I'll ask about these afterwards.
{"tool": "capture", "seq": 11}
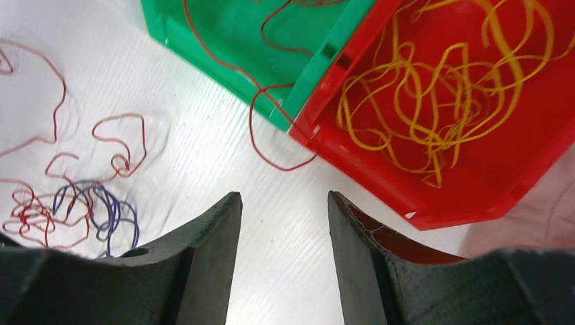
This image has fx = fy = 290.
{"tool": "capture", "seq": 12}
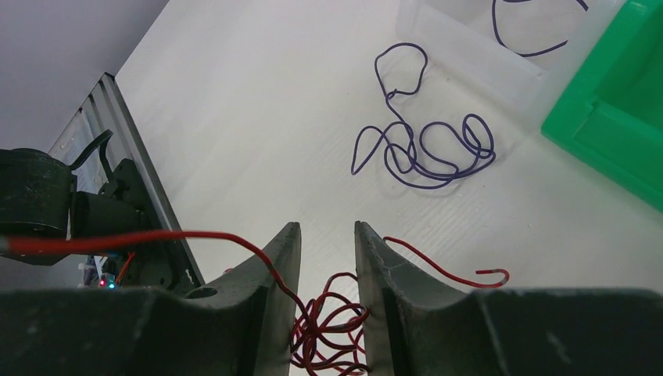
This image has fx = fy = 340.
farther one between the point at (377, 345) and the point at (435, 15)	The point at (435, 15).
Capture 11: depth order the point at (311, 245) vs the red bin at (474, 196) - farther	The point at (311, 245).
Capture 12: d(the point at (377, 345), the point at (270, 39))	339 mm.
